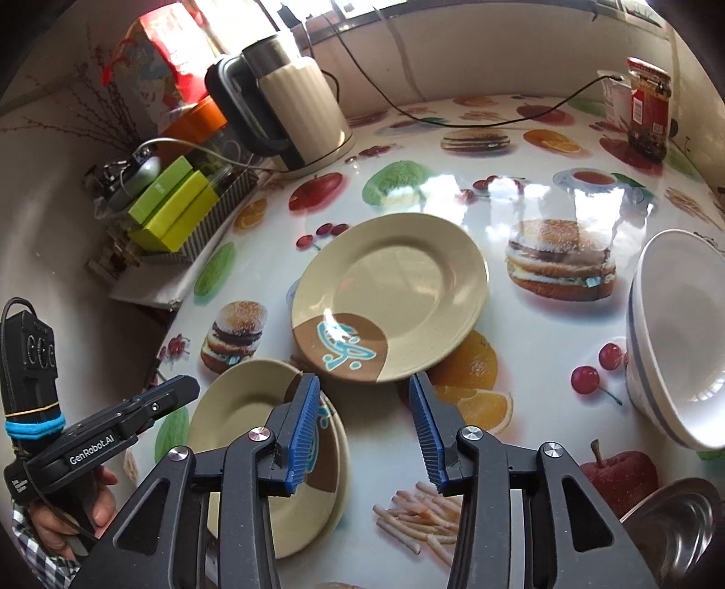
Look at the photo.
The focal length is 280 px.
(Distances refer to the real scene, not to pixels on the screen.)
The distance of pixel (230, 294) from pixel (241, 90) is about 28.8 centimeters.
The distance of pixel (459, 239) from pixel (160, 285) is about 52.9 centimeters.
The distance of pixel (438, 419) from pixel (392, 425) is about 8.4 centimeters.
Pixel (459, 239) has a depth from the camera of 19.3 centimeters.
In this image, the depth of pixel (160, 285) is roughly 44.1 centimeters.
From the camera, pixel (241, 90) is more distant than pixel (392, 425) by 11.2 centimeters.
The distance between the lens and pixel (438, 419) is 8.4 centimeters.
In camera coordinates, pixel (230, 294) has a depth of 30.4 centimeters.
